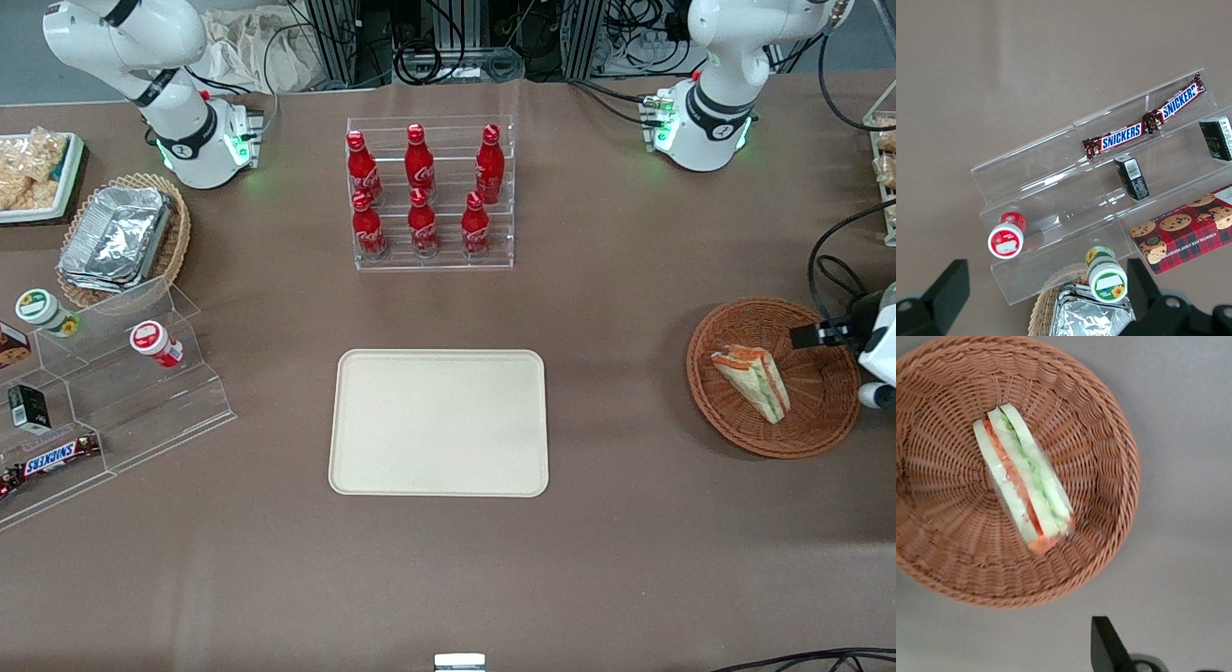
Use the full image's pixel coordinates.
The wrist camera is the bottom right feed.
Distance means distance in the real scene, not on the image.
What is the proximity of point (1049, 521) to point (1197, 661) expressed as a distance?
363 millimetres

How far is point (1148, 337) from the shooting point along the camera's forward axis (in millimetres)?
354

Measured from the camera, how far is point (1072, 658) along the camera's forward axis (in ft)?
1.669

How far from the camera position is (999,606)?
40.1cm

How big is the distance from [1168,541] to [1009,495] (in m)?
0.227

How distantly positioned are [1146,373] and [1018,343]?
13.9 centimetres

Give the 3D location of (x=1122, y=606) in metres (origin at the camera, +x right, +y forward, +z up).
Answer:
(0.077, 0.476, -0.135)

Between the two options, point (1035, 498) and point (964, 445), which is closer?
point (1035, 498)

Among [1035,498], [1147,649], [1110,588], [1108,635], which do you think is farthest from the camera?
[1147,649]

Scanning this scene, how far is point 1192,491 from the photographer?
0.417m

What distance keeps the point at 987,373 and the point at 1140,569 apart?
11.55 inches

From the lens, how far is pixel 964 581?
407 millimetres

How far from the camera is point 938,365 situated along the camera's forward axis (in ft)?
1.050

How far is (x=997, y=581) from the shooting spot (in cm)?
41.5

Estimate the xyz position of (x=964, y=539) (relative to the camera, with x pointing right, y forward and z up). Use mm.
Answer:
(-120, 423, -44)

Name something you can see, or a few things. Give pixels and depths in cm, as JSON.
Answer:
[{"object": "basket", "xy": [911, 465], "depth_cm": 38.3}]

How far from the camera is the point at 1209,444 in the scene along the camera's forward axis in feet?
1.301

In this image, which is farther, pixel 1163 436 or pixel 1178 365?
pixel 1163 436
